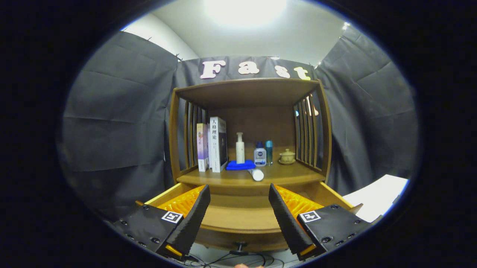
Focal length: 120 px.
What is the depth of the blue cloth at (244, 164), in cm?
53.4
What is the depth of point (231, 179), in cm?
40.6
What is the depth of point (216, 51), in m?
2.194
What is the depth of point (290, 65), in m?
1.397
